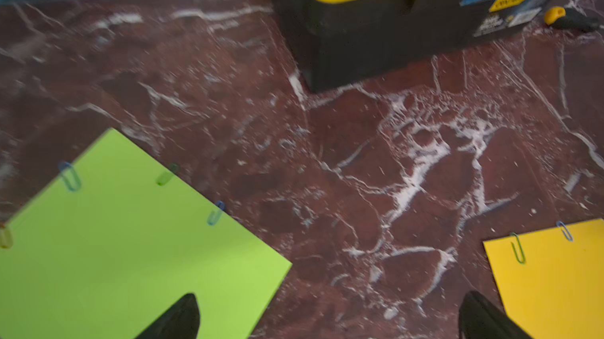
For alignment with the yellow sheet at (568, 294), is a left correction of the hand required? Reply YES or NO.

NO

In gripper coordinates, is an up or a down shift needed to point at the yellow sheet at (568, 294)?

The gripper should go down.

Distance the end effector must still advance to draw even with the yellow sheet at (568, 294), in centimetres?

11.0 cm more.

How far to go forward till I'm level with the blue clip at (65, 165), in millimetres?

It's 148 mm.

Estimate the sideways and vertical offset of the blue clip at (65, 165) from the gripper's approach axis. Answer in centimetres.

It's 24.0 cm left and 3.1 cm down.

